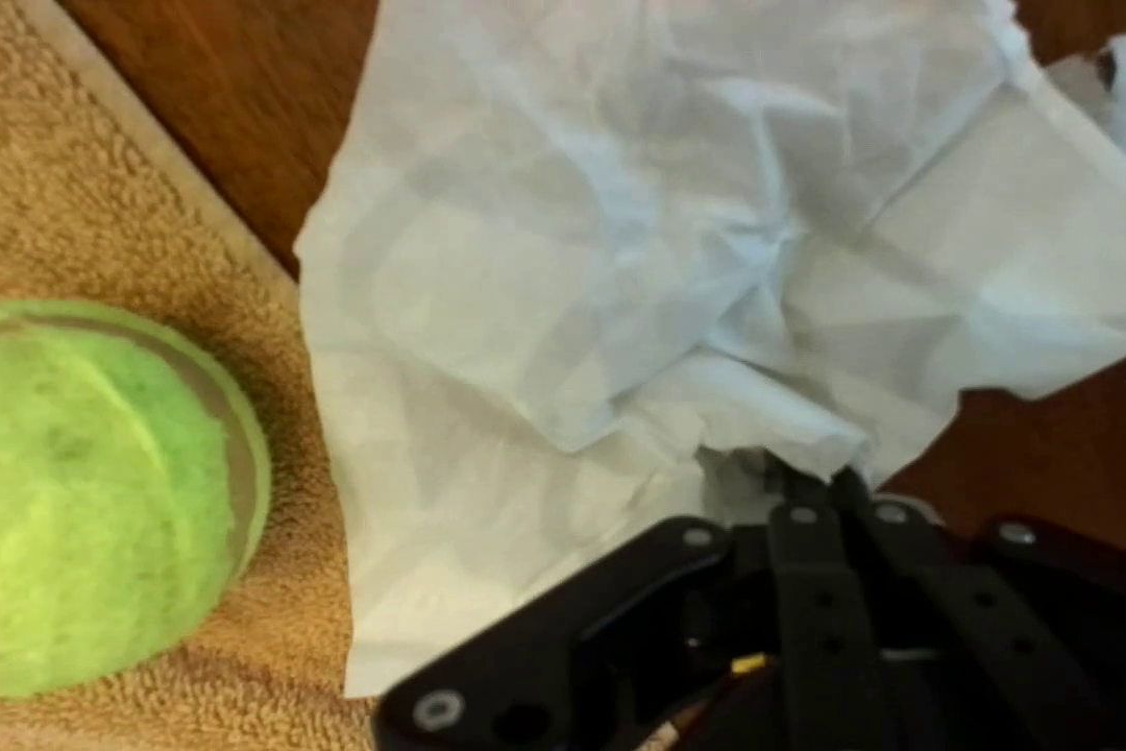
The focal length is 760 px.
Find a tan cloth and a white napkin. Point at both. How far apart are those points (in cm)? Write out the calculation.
Tan cloth: pixel (120, 233), depth ≈ 13.8 cm
White napkin: pixel (709, 222), depth ≈ 13.0 cm
Offset in the image plane ≈ 10.6 cm
Depth offset = 13.8 - 13.0 = 0.8 cm
Distance = √(offset in the image plane² + depth offset²) = √(10.6² + 0.8²) = 10.6 cm
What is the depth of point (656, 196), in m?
0.130
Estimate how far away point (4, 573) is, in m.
0.103
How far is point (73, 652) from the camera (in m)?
0.112
